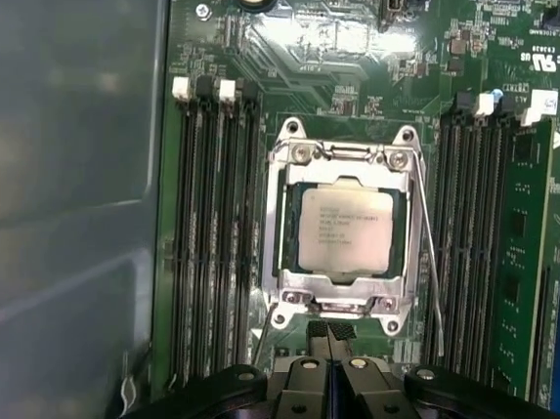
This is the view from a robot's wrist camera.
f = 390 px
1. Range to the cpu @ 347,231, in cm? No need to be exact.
18
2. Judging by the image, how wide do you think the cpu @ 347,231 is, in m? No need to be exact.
0.04
